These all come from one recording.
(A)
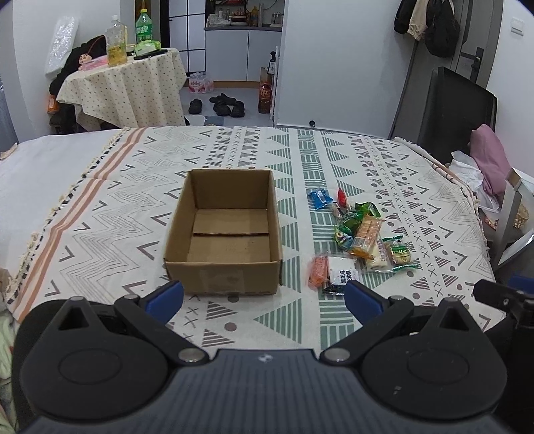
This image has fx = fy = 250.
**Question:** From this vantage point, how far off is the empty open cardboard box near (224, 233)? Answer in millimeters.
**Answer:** Around 440 millimeters

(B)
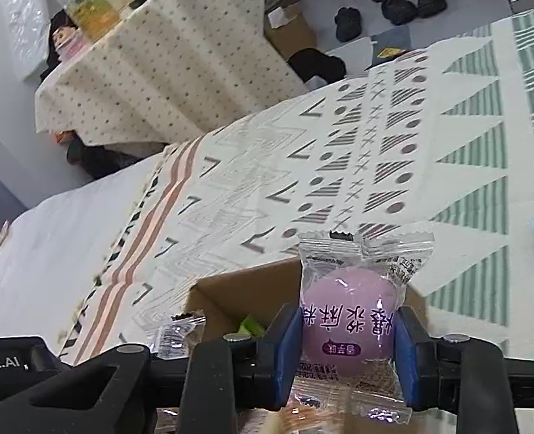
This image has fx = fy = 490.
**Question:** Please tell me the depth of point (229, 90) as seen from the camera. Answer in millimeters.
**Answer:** Around 967 millimeters

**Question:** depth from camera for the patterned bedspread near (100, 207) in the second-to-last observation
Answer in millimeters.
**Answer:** Around 499 millimeters

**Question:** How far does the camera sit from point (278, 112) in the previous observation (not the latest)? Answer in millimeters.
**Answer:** Around 1691 millimeters

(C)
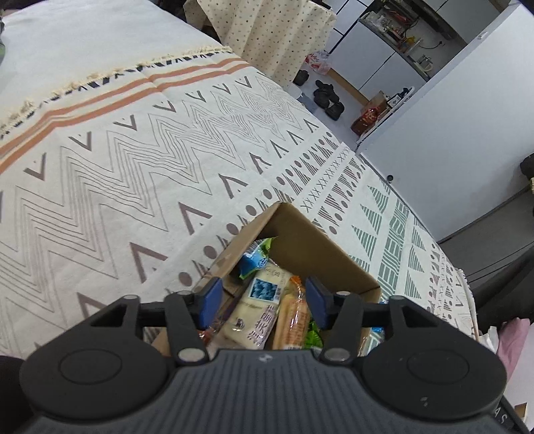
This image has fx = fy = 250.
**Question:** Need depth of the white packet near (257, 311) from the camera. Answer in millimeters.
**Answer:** Around 227 millimeters

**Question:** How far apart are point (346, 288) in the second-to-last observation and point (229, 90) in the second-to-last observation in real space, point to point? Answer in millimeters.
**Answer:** Around 886 millimeters

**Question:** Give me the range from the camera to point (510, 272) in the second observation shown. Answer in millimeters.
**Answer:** Around 315 millimeters

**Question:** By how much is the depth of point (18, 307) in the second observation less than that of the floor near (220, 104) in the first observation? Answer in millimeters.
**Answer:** 1038 millimeters

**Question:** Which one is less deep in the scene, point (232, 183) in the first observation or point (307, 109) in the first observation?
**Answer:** Point (232, 183) in the first observation

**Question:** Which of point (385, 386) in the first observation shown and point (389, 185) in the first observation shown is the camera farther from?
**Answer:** Point (389, 185) in the first observation shown

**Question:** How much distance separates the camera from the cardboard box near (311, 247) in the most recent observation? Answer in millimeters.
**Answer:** Around 264 millimeters

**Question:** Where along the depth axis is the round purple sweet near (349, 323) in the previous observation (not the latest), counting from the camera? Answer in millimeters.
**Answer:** Around 126 millimeters

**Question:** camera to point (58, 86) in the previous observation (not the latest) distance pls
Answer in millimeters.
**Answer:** Around 940 millimeters

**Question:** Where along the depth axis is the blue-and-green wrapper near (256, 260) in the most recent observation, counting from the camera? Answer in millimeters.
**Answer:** Around 254 millimeters

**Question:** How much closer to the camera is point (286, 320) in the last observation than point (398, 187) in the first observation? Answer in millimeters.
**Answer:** 372 millimeters

